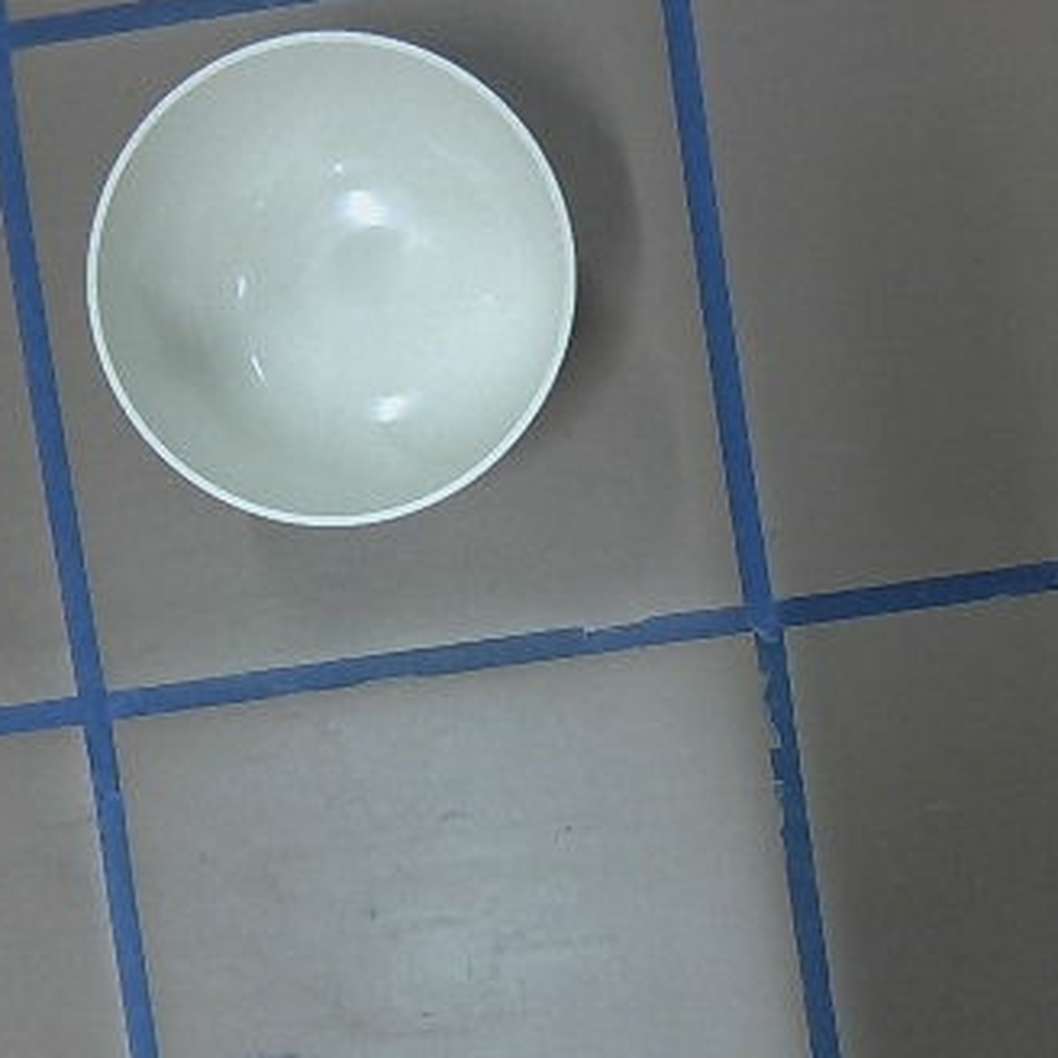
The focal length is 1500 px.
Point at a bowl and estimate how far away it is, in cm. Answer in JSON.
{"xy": [330, 233], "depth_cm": 51.5}
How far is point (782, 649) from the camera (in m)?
0.523
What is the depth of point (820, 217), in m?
0.518
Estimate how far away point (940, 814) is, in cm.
52.1
